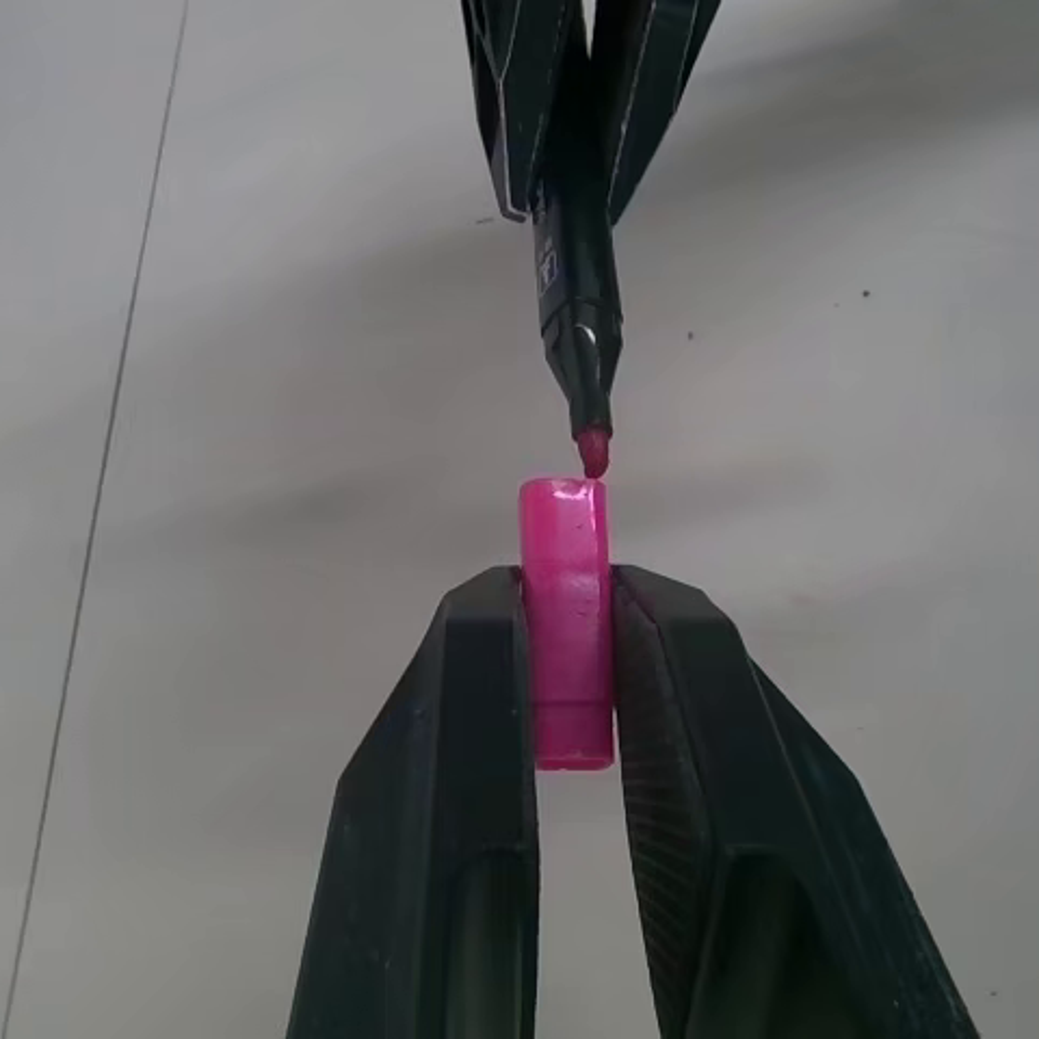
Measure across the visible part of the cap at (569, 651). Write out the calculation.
Actual span ≈ 3.3 cm
Opposite edges: (561, 480), (575, 770)
Span in the image = √((575 − 561)² + (770 − 480)²) = 290 px
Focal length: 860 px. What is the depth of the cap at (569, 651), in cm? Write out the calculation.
Depth = focal length × actual span ÷ span in the image = 860 × 3.3 ÷ 290 = 9.8 cm
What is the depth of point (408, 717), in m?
0.071
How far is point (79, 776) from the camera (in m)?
0.200
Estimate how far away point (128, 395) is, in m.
0.250
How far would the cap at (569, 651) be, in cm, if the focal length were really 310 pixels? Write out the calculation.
Depth = focal length × actual span ÷ span in the image = 310 × 3.3 ÷ 290 = 3.5 cm
